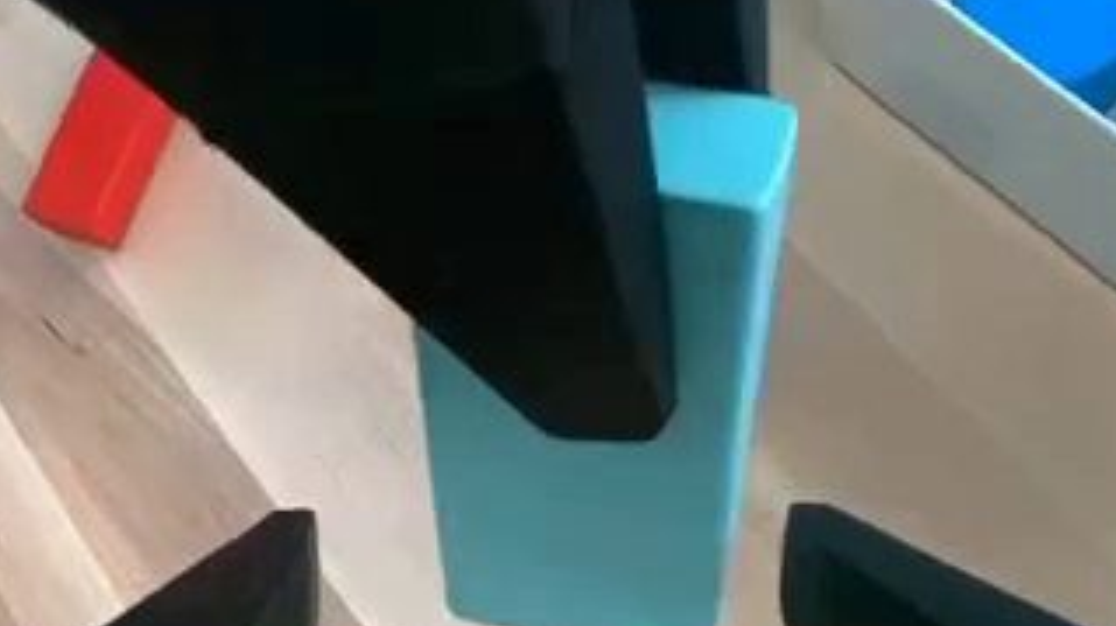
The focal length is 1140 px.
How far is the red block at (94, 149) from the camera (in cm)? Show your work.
True span ≈ 2.7 cm
Edges: (57, 133), (150, 175)
Apparent span = √((150 - 57)² + (175 - 133)²) = 102 px
Distance from the camera = focal length × true span / apparent span = 1140 × 2.7 / 102 = 30.2 cm
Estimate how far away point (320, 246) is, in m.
0.29
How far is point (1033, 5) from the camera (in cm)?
23.7
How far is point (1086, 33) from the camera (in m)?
0.23
